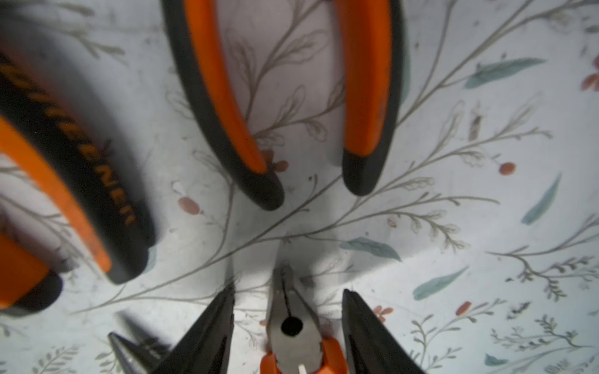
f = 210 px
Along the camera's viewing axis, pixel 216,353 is 64 mm out.
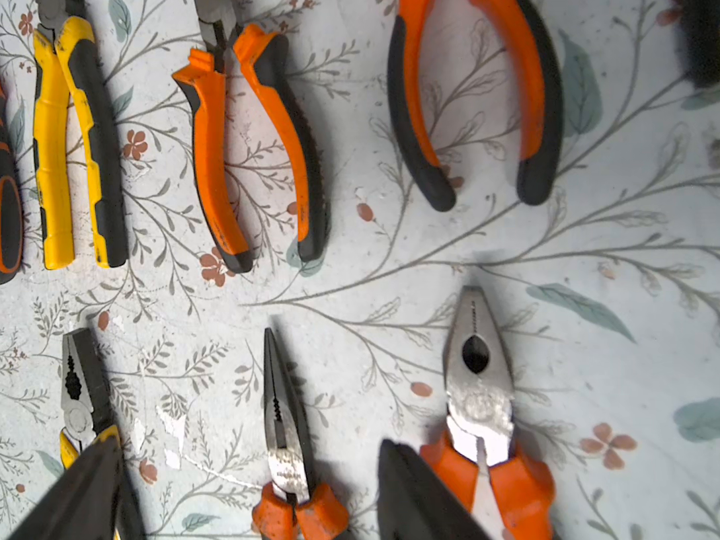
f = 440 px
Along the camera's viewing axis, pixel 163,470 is 234 mm out.
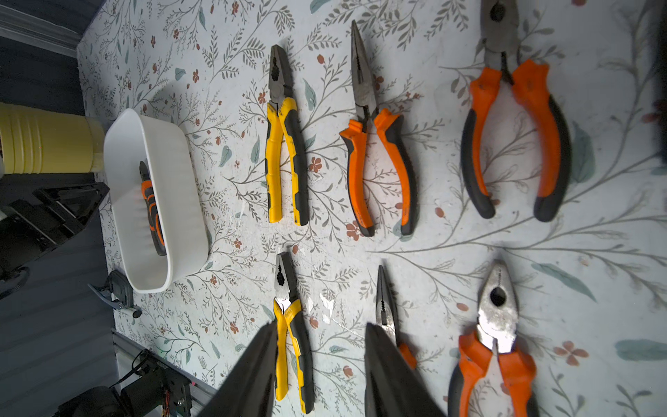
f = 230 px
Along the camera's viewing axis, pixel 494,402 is 180 mm out.
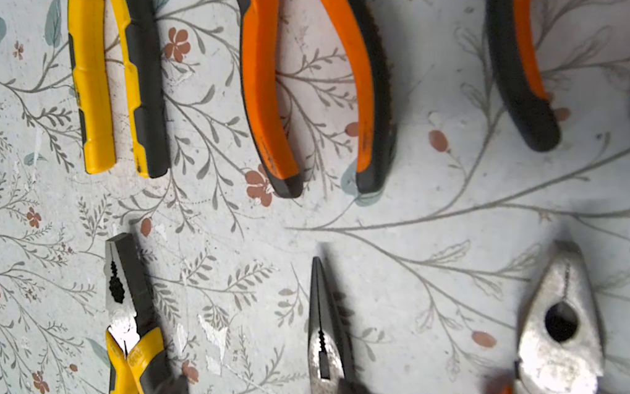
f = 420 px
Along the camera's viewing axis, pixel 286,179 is 168 mm out.
